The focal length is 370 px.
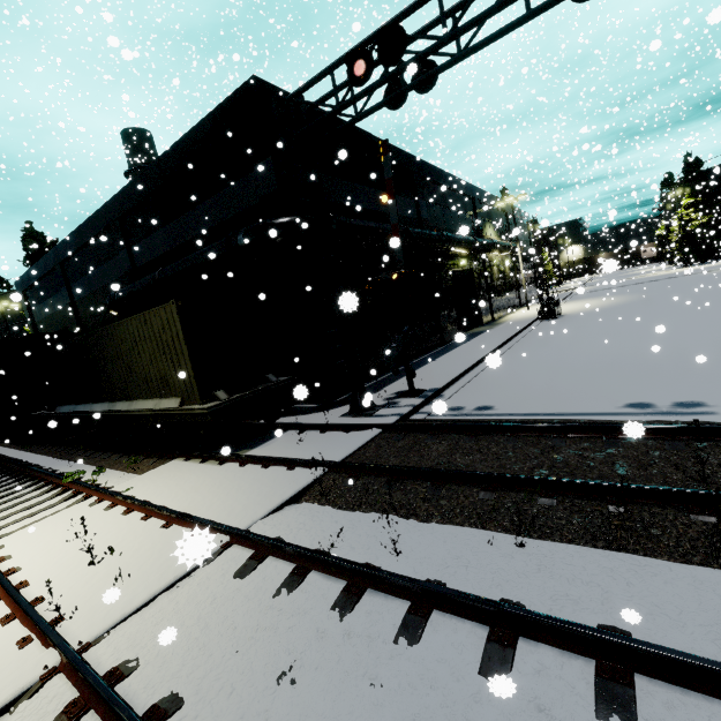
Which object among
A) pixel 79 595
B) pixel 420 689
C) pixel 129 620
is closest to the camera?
pixel 420 689

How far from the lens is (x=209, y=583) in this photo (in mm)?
4707

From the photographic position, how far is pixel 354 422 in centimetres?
1011

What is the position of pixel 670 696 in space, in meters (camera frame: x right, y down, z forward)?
(2.11, 2.28, 2.52)

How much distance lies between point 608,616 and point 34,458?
1936 cm

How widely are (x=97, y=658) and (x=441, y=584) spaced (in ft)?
11.9

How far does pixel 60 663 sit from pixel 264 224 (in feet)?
34.9

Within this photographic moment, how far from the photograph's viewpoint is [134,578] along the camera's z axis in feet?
16.5

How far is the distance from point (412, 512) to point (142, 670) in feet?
11.7

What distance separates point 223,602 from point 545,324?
24057 millimetres

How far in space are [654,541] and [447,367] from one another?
11.2 metres

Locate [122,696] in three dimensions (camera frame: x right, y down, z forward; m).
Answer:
(-2.15, 3.03, 3.35)

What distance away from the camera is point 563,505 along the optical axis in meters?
4.87

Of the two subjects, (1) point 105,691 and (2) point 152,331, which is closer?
(1) point 105,691

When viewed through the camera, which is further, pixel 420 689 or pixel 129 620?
pixel 129 620

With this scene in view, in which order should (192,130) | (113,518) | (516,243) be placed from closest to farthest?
(113,518)
(192,130)
(516,243)

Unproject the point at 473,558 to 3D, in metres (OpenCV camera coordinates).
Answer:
(1.28, 2.25, 4.19)

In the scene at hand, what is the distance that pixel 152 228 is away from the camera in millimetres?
17162

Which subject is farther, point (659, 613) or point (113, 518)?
point (113, 518)

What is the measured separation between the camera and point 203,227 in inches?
594

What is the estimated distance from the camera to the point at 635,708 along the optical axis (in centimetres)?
248

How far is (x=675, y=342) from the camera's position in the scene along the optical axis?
12.5 meters

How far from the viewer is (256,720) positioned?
2927 mm
